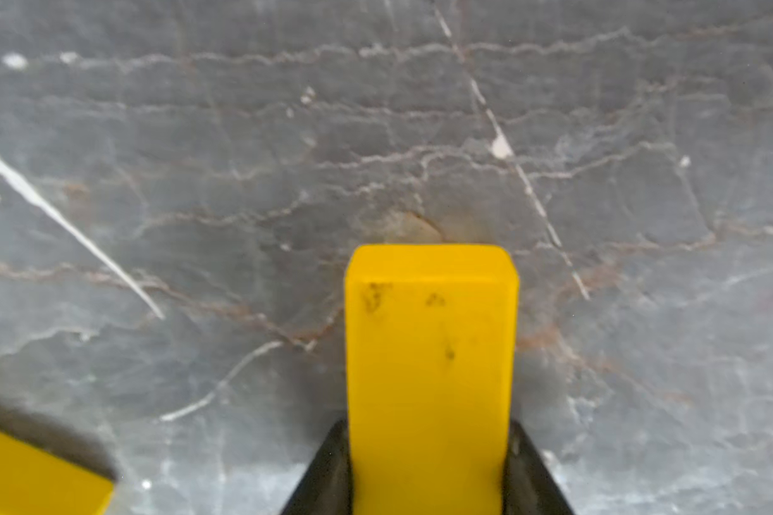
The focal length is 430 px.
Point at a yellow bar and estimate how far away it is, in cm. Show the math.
Location: (431, 299)
Opposite edges: (349, 409), (508, 409)
Apparent size = 508 - 349 = 159 px
Actual size: about 2.8 cm
Depth = focal length * actual size / apparent size = 430 * 2.8 / 159 = 7.6 cm
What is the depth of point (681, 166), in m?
0.08
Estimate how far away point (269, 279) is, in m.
0.09
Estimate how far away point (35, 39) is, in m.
0.07
